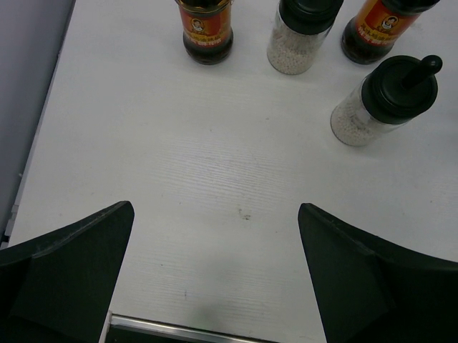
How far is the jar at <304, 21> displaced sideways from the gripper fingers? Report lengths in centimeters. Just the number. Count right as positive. +8.2
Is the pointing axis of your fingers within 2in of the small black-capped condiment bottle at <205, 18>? yes
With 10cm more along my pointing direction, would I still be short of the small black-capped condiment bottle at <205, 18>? yes
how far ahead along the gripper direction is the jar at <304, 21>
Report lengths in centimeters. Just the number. 21.0
